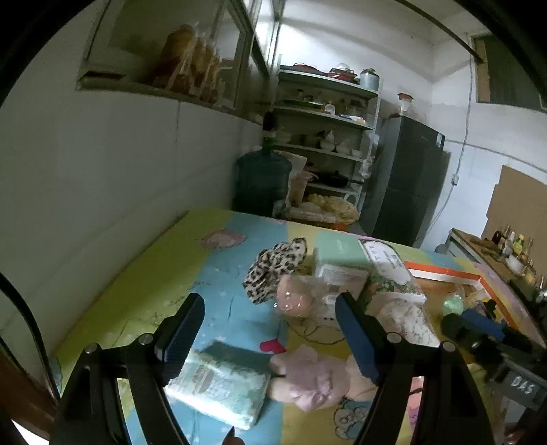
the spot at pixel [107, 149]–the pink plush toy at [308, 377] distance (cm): 33.8
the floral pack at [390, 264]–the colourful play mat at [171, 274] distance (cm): 31.1
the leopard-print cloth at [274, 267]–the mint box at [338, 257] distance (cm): 8.8
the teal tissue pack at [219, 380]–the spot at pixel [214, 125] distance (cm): 64.1
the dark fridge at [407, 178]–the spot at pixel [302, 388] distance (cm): 207.5
